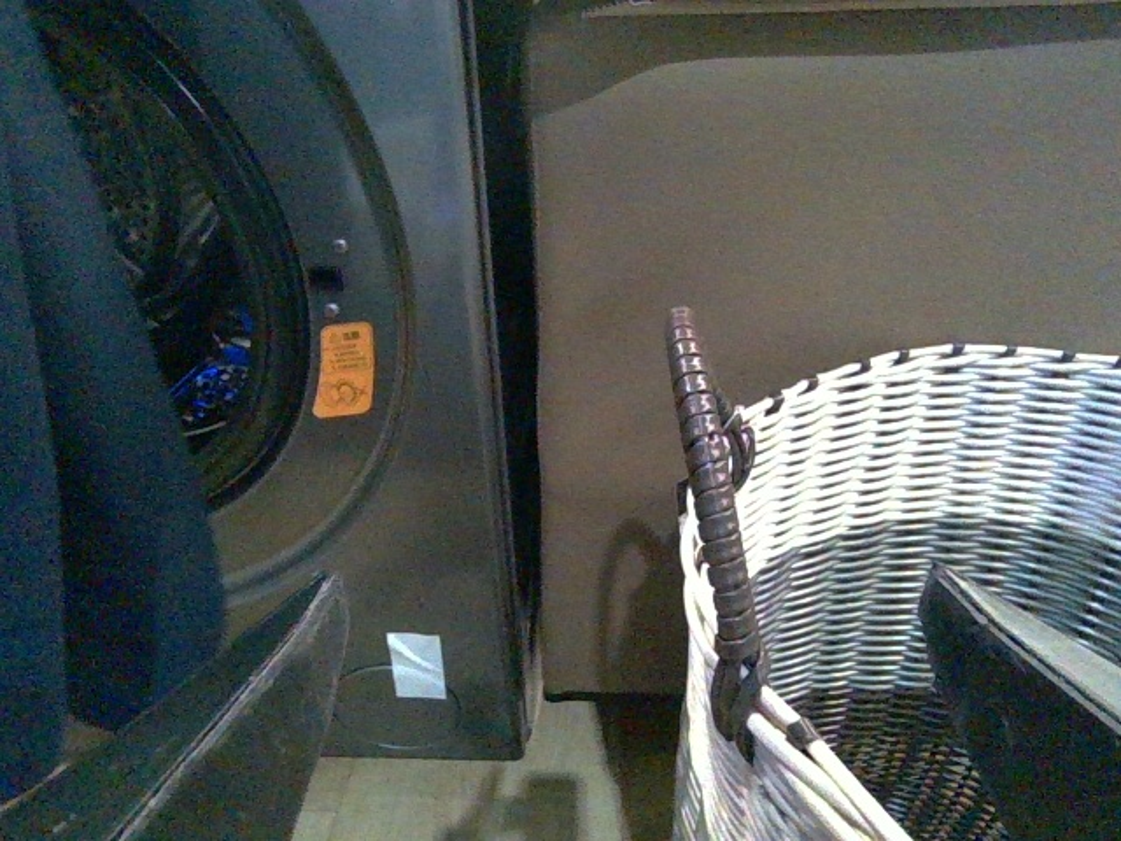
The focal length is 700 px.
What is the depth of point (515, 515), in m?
0.48
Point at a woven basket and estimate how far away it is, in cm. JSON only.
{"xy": [967, 456], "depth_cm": 43.4}
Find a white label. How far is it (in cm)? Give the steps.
Position in the image: (414, 652)
Edge pixels: (394, 668), (442, 663)
Apparent size = √((442 - 394)² + (668 - 663)²) = 48 px
Real size ≈ 3.9 cm
Distance from the camera = focal length · real size / apparent size = 700 · 3.9 / 48 = 56.9 cm
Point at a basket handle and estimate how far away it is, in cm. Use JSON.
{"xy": [713, 437], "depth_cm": 20.2}
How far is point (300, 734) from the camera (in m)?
0.09
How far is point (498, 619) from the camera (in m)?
0.51
